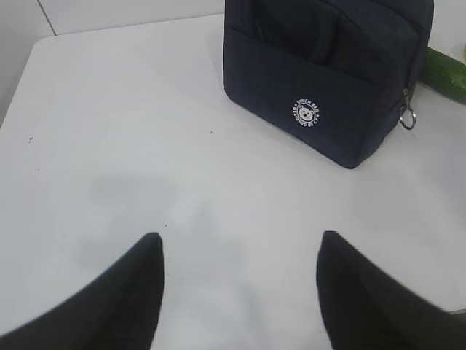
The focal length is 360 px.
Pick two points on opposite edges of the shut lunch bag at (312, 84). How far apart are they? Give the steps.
Actual size ~ 23.4 cm
Endpoints: (223, 84), (414, 84)
Size in pixels = 414 - 223 = 191 px
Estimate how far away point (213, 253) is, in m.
0.369
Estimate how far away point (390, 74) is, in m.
0.334
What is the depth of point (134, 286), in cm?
9.1
